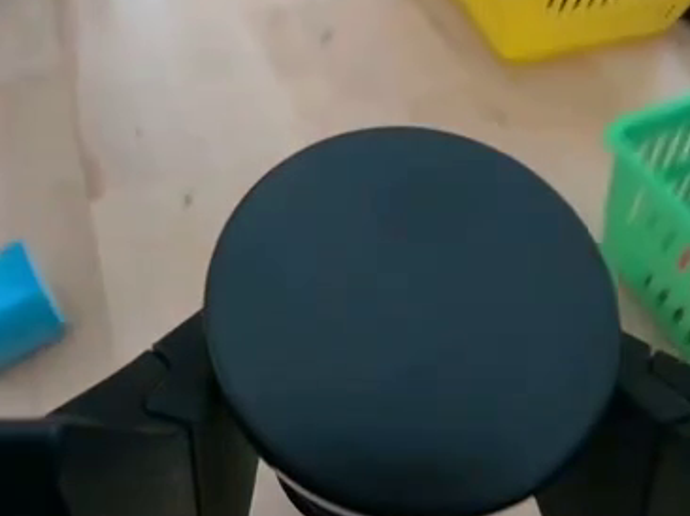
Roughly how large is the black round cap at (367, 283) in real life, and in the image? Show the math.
Actual size ≈ 4.4 cm
Endpoints: (263, 179), (555, 471)
Size in pixels = √((555 - 263)² + (471 - 179)²) = 413 px
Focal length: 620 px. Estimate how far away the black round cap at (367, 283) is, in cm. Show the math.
Distance from the camera = focal length × actual size / size in pixels = 620 × 4.4 / 413 = 6.6 cm
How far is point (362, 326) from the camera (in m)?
0.066
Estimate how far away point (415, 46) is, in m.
0.299
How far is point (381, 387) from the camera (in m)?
0.062
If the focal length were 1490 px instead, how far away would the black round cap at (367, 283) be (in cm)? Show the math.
Distance from the camera = focal length × actual size / size in pixels = 1490 × 4.4 / 413 = 15.9 cm
